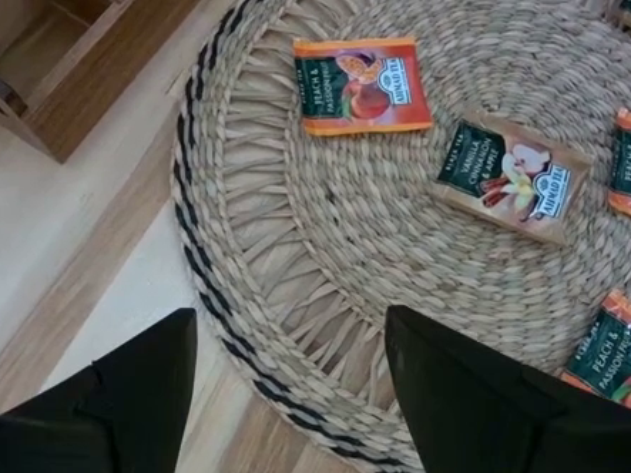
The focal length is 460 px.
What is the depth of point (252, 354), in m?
0.237
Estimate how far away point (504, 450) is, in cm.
6.4
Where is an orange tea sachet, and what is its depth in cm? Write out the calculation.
Position in the image: (358, 74)
Edge pixels: (299, 88), (420, 82)
Size in pixels = √((420 − 299)² + (88 − 82)²) = 121 px
Physical size ≈ 7.2 cm
Depth = focal length × physical size / size in pixels = 460 × 7.2 / 121 = 27.4 cm
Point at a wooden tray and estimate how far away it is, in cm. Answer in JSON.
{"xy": [39, 52], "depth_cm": 27.7}
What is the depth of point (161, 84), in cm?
27.8
